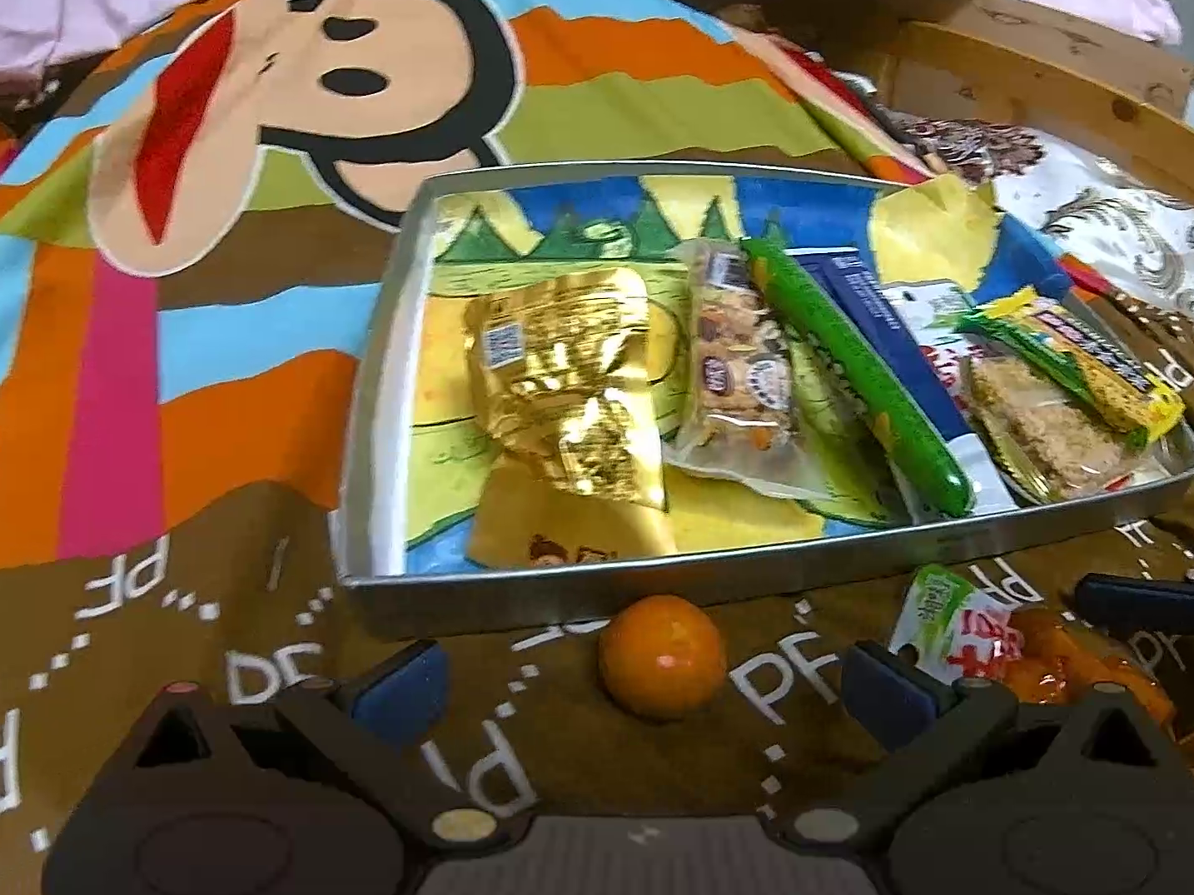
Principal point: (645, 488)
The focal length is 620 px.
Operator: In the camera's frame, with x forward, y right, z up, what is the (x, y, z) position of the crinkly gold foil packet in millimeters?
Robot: (187, -23, 34)
